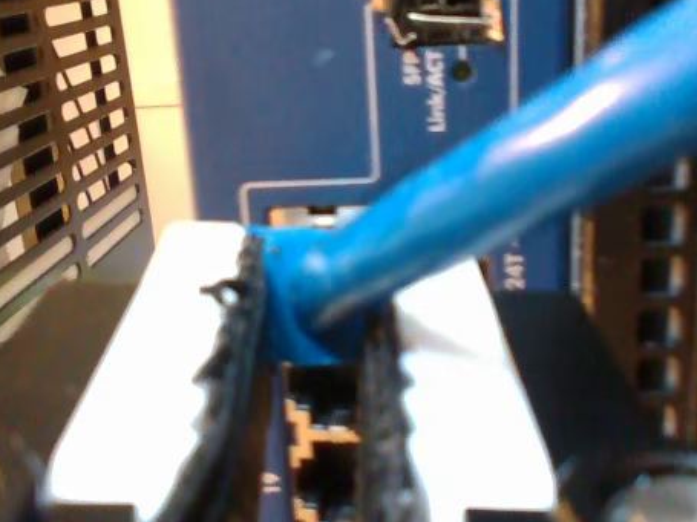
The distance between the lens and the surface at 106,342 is 0.084 m.
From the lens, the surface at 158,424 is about 0.074 m away.
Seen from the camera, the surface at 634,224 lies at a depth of 0.095 m.
